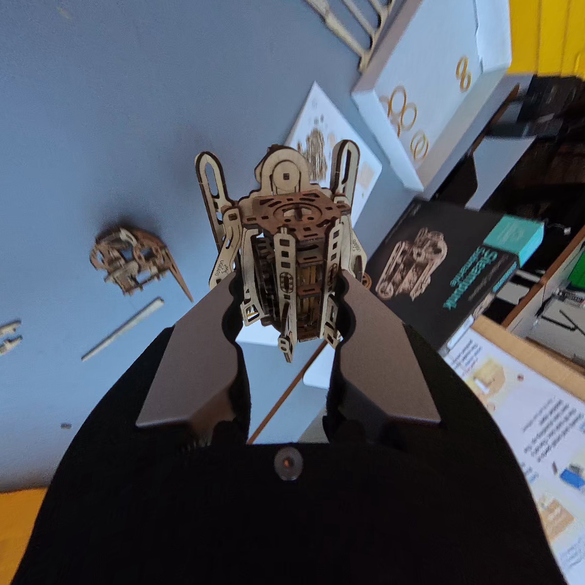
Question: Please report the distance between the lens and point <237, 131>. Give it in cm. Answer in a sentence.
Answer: The camera is 22.7cm from point <237, 131>.

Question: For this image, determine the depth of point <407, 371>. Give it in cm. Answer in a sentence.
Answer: The depth is 7.4cm.

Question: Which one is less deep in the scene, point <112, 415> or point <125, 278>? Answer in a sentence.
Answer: Point <112, 415> sits closer.

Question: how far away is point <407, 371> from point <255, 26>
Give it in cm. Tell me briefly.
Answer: 27.6cm or so.

